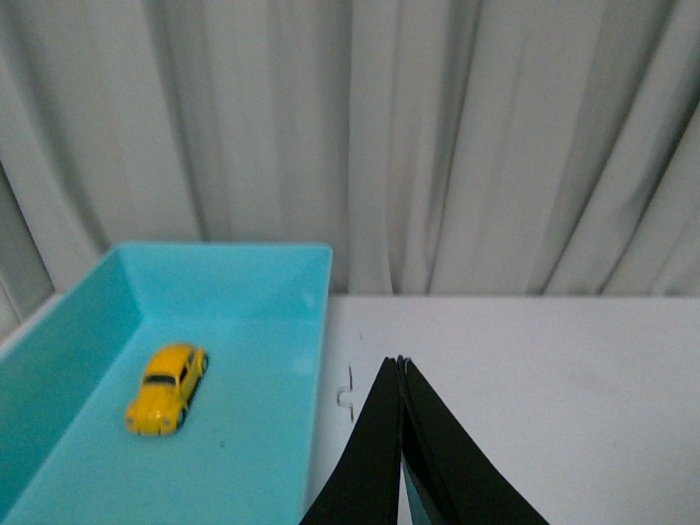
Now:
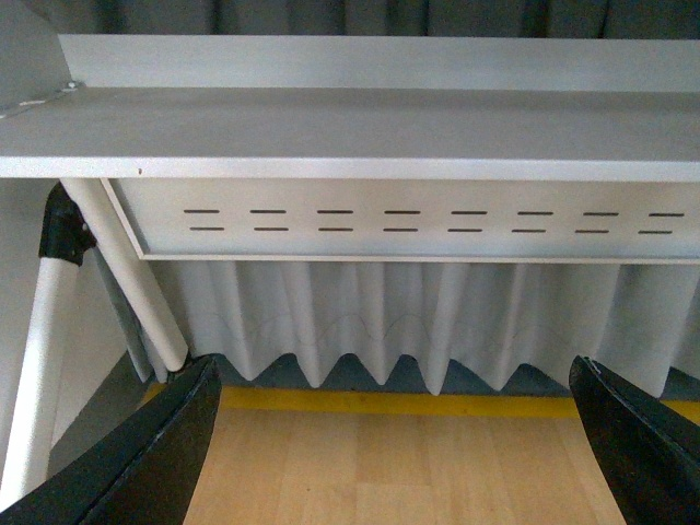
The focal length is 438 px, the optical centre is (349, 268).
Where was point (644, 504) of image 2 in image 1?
on the gripper
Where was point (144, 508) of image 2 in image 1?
on the gripper
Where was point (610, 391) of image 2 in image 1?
on the gripper
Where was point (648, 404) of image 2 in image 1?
on the gripper
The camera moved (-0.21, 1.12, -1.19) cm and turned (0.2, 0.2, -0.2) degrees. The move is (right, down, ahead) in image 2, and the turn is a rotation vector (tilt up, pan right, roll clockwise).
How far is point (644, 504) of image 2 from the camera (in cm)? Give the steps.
Same point in image 1: it moves with the camera, so can't triangulate
Depth by eye ≈ 7.7 cm
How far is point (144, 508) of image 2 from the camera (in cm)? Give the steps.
Same point in image 1: it moves with the camera, so can't triangulate
Depth by eye ≈ 7.1 cm
